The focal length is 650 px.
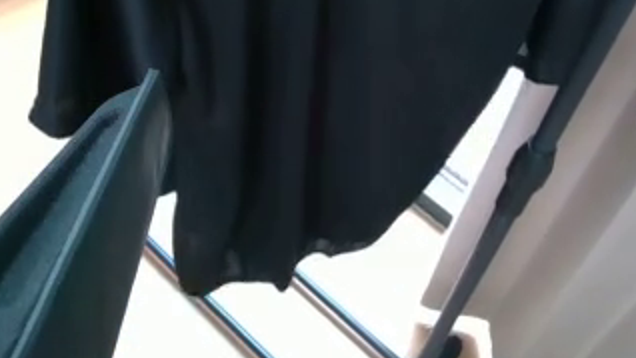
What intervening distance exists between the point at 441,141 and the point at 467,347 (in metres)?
0.779

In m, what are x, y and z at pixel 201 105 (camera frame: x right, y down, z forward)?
(-0.097, -0.062, 0.546)

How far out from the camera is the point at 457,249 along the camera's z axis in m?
1.070

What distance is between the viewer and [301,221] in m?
0.681

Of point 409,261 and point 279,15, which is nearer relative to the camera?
point 279,15

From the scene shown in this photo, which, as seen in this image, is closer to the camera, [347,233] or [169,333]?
[347,233]

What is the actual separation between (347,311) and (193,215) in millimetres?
722

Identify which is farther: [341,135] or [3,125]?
[3,125]

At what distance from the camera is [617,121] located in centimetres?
73.8

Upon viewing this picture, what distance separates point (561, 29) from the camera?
55.1 cm

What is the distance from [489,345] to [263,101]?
88.4cm

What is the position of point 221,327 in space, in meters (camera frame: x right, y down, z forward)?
(-0.186, 0.290, 1.299)

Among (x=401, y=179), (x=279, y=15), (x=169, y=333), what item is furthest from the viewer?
(x=169, y=333)

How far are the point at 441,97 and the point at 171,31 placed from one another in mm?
246

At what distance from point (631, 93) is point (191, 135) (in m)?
0.482

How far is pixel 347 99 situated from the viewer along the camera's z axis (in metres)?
0.584

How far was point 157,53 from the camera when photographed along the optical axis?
0.498 meters

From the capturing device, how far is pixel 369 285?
1.360m

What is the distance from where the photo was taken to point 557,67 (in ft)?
1.884

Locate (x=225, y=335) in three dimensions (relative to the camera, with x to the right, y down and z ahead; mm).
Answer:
(-177, 304, 1293)

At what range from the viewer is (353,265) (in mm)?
1378

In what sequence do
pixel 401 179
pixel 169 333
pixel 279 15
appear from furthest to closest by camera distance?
1. pixel 169 333
2. pixel 401 179
3. pixel 279 15

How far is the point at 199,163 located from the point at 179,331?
2.544 ft
